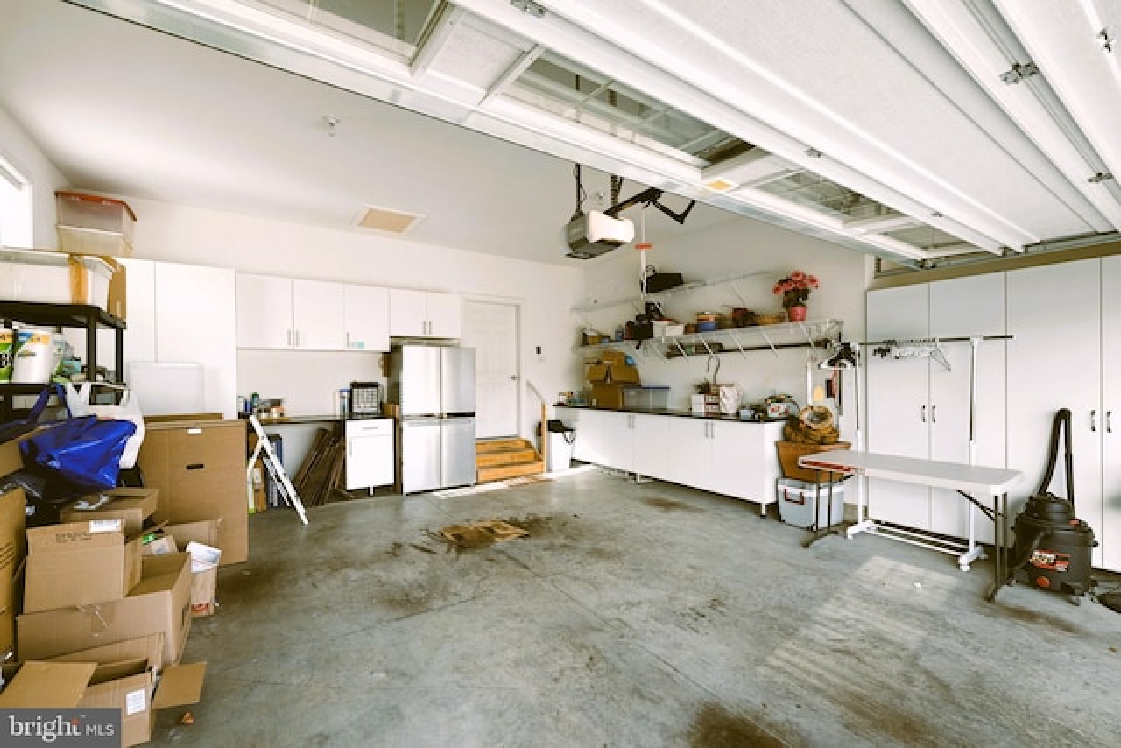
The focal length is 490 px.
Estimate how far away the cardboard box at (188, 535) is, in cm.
298.4
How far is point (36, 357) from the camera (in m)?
2.32
